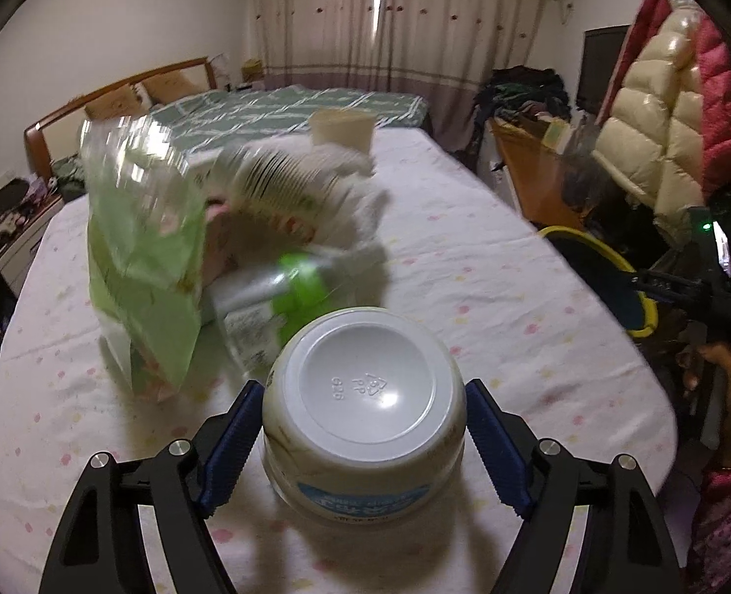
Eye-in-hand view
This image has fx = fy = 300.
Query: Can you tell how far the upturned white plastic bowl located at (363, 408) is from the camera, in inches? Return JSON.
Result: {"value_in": 3.1}
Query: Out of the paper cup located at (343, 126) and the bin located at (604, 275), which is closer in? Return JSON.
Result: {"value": "paper cup"}
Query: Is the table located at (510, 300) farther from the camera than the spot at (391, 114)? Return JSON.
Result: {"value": false}
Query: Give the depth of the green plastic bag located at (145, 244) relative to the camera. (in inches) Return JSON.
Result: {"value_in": 3.2}
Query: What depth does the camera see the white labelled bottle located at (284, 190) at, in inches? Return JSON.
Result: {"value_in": 6.3}
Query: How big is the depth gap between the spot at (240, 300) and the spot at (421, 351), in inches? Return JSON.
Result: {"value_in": 1.9}
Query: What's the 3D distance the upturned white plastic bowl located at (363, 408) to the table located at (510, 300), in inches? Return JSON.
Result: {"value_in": 7.1}
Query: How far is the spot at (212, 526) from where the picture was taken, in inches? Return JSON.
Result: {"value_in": 3.9}
